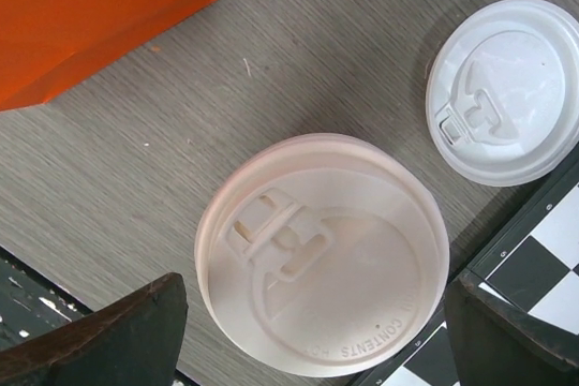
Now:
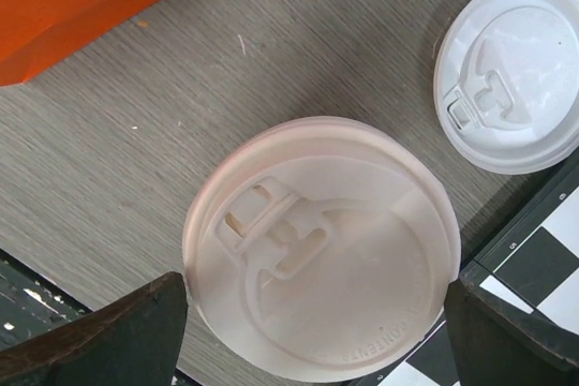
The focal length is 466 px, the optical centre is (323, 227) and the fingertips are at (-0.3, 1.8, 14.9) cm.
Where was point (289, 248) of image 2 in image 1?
[293, 253]
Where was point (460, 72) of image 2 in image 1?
[450, 91]
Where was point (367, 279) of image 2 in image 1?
[362, 281]
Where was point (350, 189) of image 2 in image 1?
[347, 198]
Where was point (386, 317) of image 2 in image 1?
[382, 316]
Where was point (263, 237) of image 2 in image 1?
[268, 242]
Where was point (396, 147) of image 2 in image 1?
[390, 161]
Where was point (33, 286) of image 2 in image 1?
[48, 295]
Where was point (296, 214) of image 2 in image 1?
[298, 222]
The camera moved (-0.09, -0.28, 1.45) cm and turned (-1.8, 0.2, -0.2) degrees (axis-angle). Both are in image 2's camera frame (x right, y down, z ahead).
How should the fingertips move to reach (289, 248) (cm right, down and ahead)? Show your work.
Same point in image 1: (293, 253)
Lens distortion: small
Corrected for the turn = (293, 253) rotated by (1.8, -0.2, 0.2) degrees = (291, 238)
Parallax in y = 238 − 248 = -10 px
Pixels from centre = 238 − 227 = 11 px
Depth = (focal length × move down − pixels from centre × move ahead) ÷ parallax = (466 × (-0.28) − 11 × 1.45) ÷ (-10) = (-130.48 − 15.95) ÷ (-10) = -146.43 ÷ (-10) = 14.6 cm
Right of the camera = (x − centre x) × depth ÷ focal length = (289 − 323) × 14.6 ÷ 466 = -1.1 cm
Down from the camera = (y − centre y) × depth ÷ focal length = (248 − 227) × 14.6 ÷ 466 = 0.7 cm
From the fingertips = (right, down, depth) − fingertips = (-1.1, 0.7, 14.6) − (-0.3, 1.8, 14.9) = (-0.8, -1.1, -0.3) cm
Would the fingertips close on that exact spot? maybe
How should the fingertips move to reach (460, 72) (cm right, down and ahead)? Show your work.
Same point in image 1: (450, 91)
Lens distortion: small
Corrected for the turn = (450, 91) rotated by (1.8, -0.2, 0.2) degrees = (450, 76)
Parallax in x = 450 − 460 = -10 px
Pixels from centre = 450 − 323 = 127 px
Depth = (focal length × move right − pixels from centre × move ahead) ÷ parallax = (466 × (-0.09) − 127 × 1.45) ÷ (-10) = (-41.94 − 184.15) ÷ (-10) = -226.09 ÷ (-10) = 22.6 cm
Right of the camera = (x − centre x) × depth ÷ focal length = (460 − 323) × 22.6 ÷ 466 = 6.6 cm
Down from the camera = (y − centre y) × depth ÷ focal length = (72 − 227) × 22.6 ÷ 466 = -7.5 cm
From the fingertips = (right, down, depth) − fingertips = (6.6, -7.5, 22.6) − (-0.3, 1.8, 14.9) = (6.9, -9.3, 7.7) cm
Would the fingertips close on that exact spot? no
